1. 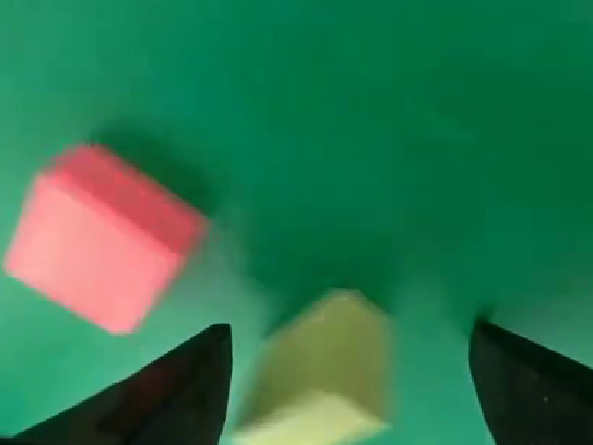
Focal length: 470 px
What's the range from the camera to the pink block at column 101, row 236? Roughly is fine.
I'd estimate 9 centimeters.
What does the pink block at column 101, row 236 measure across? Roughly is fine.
Just about 3 centimeters.
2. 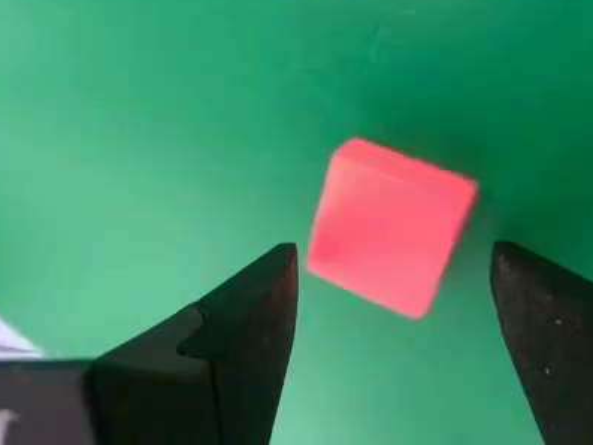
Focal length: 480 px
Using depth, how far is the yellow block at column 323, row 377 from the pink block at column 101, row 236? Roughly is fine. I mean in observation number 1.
Around 5 centimeters.
